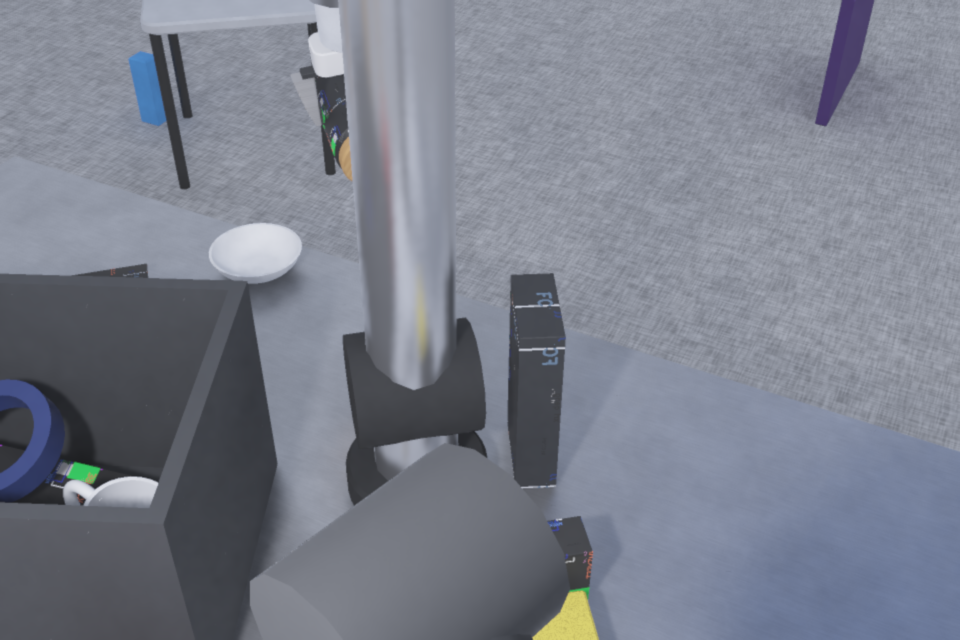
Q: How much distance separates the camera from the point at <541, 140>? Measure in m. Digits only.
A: 3.08
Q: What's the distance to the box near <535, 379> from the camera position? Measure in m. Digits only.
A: 0.95
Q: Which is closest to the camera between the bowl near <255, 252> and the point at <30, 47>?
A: bowl near <255, 252>
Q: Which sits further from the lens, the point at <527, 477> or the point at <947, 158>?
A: point at <947, 158>
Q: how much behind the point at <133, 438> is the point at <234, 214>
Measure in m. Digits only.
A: 1.77
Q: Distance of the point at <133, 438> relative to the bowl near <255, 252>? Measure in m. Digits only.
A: 0.35
